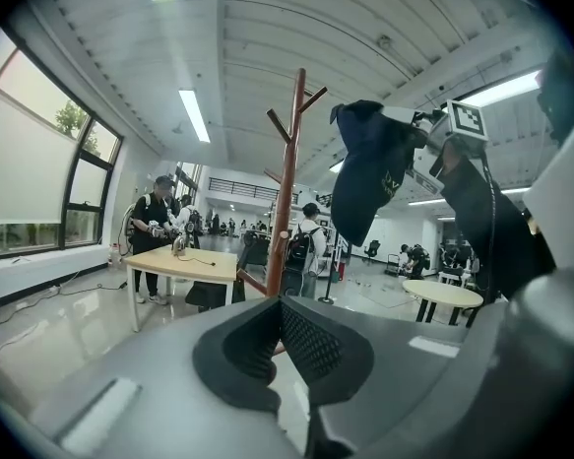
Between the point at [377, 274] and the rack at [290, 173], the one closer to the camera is the rack at [290, 173].
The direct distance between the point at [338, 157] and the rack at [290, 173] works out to 2.91 metres.
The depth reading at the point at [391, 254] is 4.79 metres.
